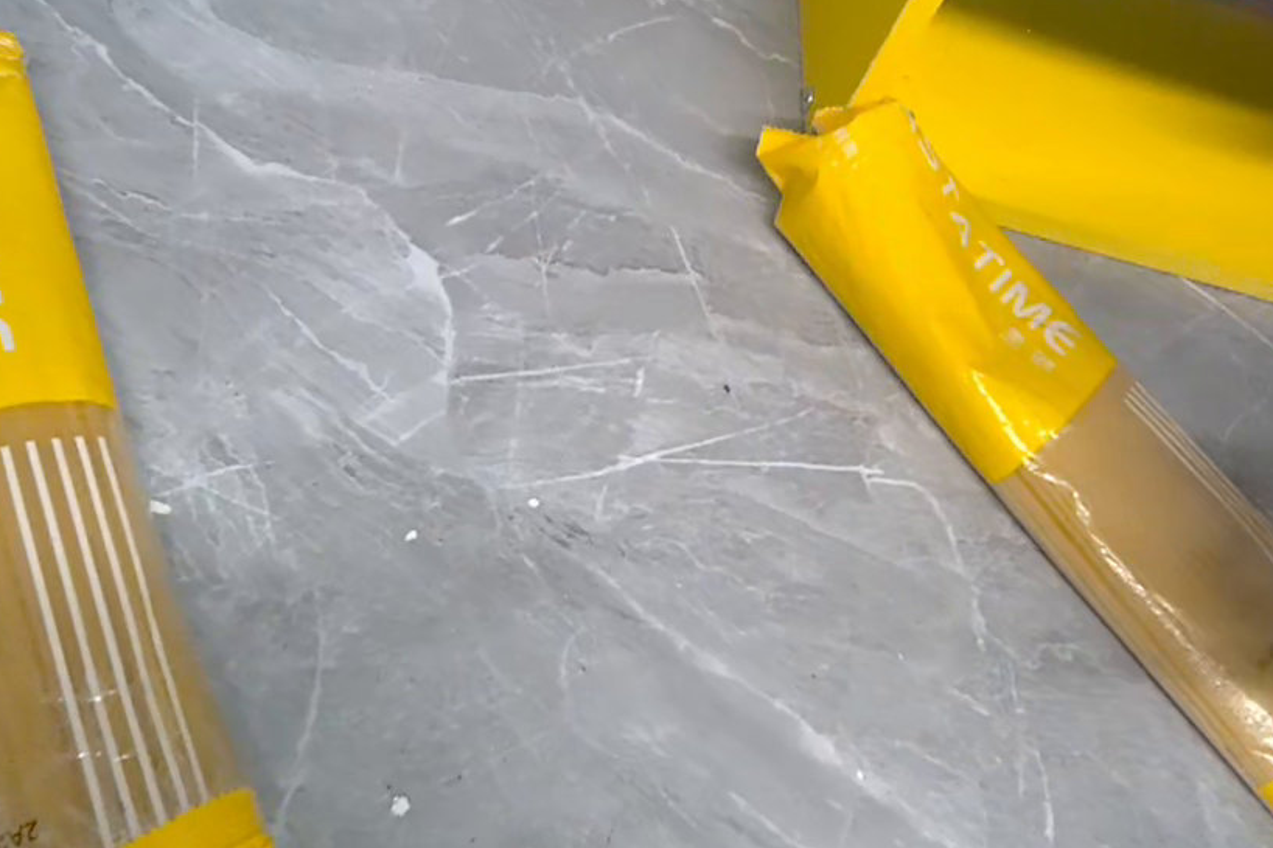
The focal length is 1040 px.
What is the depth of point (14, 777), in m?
0.23
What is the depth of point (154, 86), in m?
0.36
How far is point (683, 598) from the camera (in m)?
0.33
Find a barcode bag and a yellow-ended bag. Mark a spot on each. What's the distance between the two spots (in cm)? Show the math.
Barcode bag: pixel (33, 799), depth ≈ 22.7 cm
Yellow-ended bag: pixel (1152, 535), depth ≈ 37.1 cm
Difference in the image plane ≈ 31.4 cm
Depth difference = 37.1 - 22.7 = 14.4 cm
Distance = sqrt(difference in the image plane^2 + depth difference^2) = sqrt(31.4^2 + 14.4^2) = 34.5 cm
